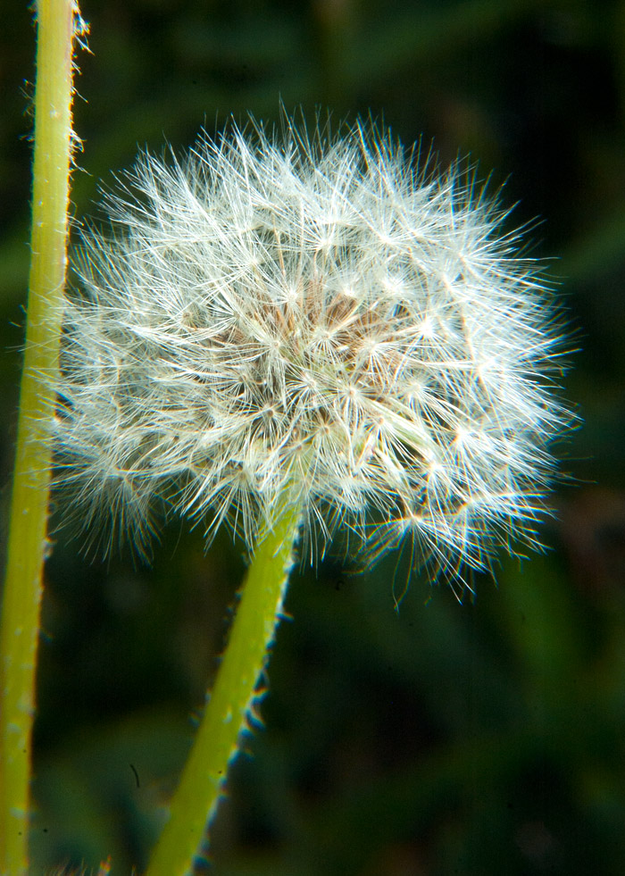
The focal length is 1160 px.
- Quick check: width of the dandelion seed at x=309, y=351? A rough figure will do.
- Just about 4 centimeters.
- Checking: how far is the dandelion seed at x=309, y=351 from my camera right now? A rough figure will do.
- Depth: 9 centimeters.
